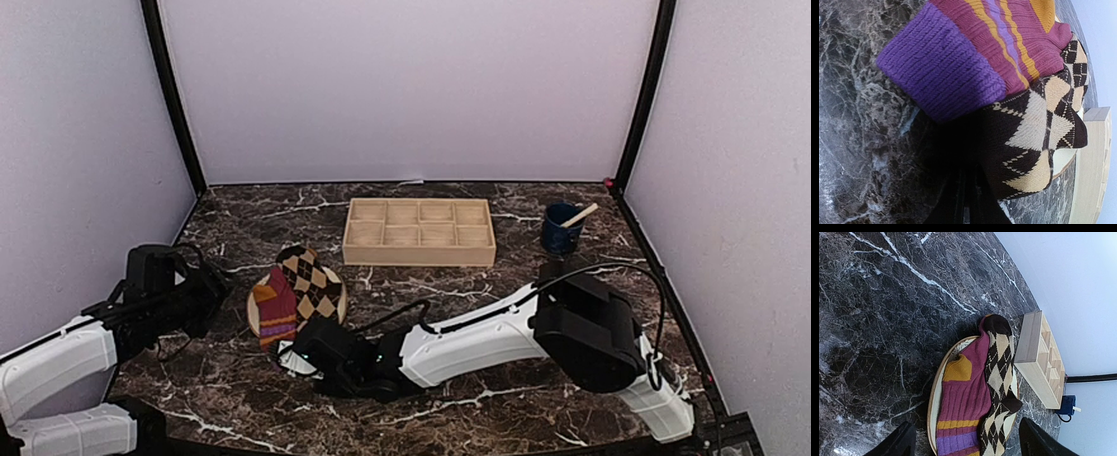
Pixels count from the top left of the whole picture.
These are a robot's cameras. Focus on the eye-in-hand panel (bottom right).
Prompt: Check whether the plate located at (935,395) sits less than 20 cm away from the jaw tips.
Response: yes

